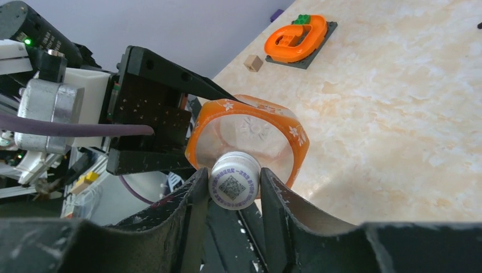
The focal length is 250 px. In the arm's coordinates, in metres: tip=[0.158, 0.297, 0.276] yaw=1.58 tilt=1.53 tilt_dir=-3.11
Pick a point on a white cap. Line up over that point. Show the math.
White cap: pixel (233, 184)
Going straight down, the gripper lands at: (234, 172)
Error right in the picture ≈ 0.004 m
Error up in the picture ≈ -0.011 m
Picture right, in the arm's axes = (cos(yaw), sin(yaw)) = (cos(1.58), sin(1.58)) = (-0.009, 1.000)
Picture up, in the arm's axes = (-sin(yaw), cos(yaw)) = (-1.000, -0.009)
Move = error right · picture right + error up · picture up = 0.004 · (-0.009, 1.000) + (-0.011) · (-1.000, -0.009) = (0.011, 0.004) m
Target = tip + move = (0.158, 0.297) + (0.011, 0.004) = (0.169, 0.301) m
Length of the move = √(0.011² + 0.004²) = 0.012 m
Lined up to begin with (within 0.02 m)? 0.012 < 0.02, so yes
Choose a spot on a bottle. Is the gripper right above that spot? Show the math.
Bottle: pixel (248, 136)
Going straight down, the gripper lands at: (234, 172)
Error right in the picture ≈ 0.000 m
Error up in the picture ≈ 0.040 m
Picture right, in the arm's axes = (cos(yaw), sin(yaw)) = (cos(1.58), sin(1.58)) = (-0.009, 1.000)
Picture up, in the arm's axes = (-sin(yaw), cos(yaw)) = (-1.000, -0.009)
Move = error right · picture right + error up · picture up = 0.000 · (-0.009, 1.000) + 0.040 · (-1.000, -0.009) = (-0.040, 0.000) m
Target = tip + move = (0.158, 0.297) + (-0.040, 0.000) = (0.118, 0.297) m
Length of the move = √((-0.040)² + 0.000²) = 0.040 m
Lined up (within 0.02 m)? 0.040 ≥ 0.02, so no
